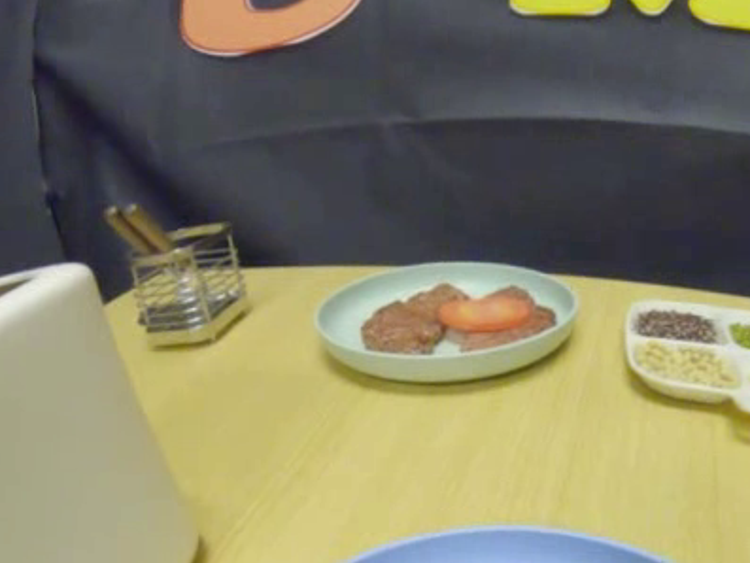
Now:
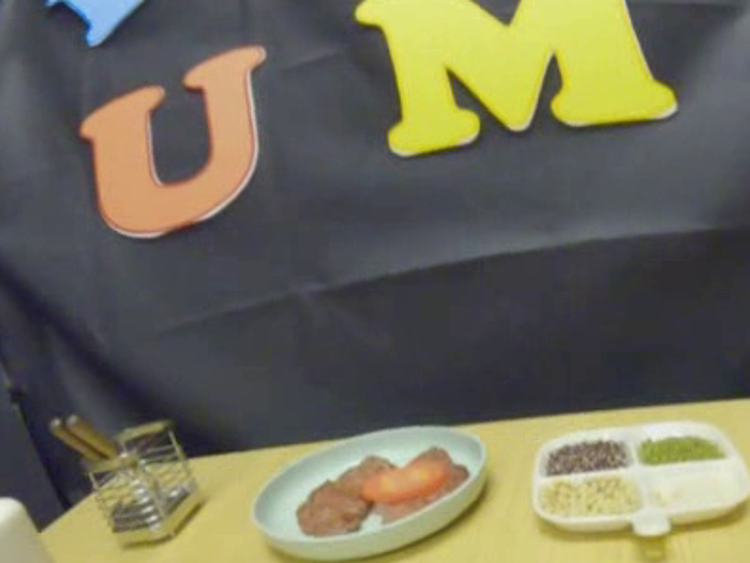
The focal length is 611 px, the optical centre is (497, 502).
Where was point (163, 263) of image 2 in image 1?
[238, 79]
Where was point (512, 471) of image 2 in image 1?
[598, 324]
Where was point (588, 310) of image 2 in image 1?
[687, 192]
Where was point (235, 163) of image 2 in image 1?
out of view
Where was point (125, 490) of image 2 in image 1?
[169, 288]
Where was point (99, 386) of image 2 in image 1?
[143, 192]
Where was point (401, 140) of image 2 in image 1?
[523, 0]
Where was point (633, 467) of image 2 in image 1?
[727, 346]
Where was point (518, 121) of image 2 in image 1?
[651, 7]
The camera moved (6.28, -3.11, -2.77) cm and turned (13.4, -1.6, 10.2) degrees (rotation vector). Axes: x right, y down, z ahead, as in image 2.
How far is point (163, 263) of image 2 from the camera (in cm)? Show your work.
In image 1: (238, 79)
Lens distortion: too large to triangulate
Depth ≈ 70.2 cm
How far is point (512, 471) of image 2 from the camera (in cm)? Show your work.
In image 1: (598, 324)
Lens distortion: too large to triangulate
Depth ≈ 54.4 cm
